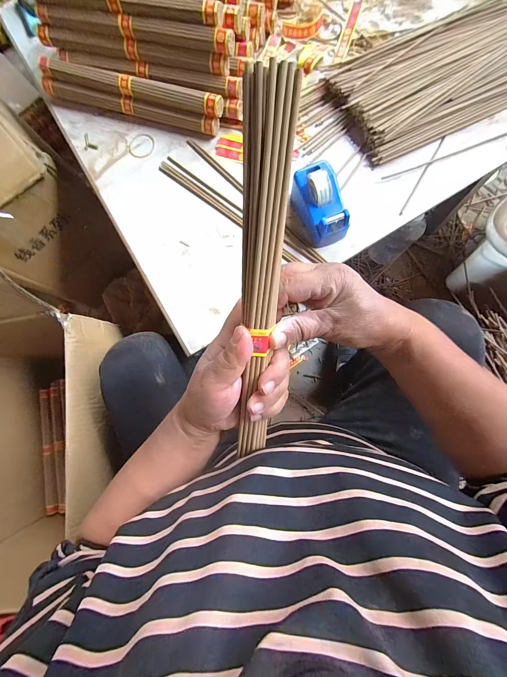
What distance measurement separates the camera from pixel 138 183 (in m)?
0.454

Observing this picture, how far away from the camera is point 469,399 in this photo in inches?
8.76

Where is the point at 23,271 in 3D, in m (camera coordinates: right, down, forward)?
(-0.530, -0.153, 0.636)

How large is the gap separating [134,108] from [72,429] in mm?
522

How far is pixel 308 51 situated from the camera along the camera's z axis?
45.2cm

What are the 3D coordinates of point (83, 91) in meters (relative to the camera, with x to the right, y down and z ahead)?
(-0.289, -0.418, 0.469)

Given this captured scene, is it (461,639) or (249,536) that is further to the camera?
(249,536)

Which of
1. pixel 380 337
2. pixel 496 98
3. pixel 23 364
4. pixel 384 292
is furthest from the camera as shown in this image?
pixel 384 292

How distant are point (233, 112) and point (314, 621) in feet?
1.910

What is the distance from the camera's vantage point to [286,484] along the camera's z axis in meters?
0.208

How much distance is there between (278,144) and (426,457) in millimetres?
376

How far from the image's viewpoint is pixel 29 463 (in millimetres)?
683

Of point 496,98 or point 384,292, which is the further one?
point 384,292

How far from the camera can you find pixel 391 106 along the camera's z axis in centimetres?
40.4

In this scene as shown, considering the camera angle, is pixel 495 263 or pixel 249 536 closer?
pixel 249 536

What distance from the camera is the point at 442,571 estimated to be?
144mm

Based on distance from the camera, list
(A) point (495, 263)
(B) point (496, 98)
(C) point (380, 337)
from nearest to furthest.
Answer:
(C) point (380, 337), (B) point (496, 98), (A) point (495, 263)

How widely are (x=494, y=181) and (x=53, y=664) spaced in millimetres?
1279

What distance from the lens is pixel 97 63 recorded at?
1.510 ft

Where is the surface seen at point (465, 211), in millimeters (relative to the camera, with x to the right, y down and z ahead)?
(630, -378, 822)

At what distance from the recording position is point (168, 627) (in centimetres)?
13.9

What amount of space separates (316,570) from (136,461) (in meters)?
0.186
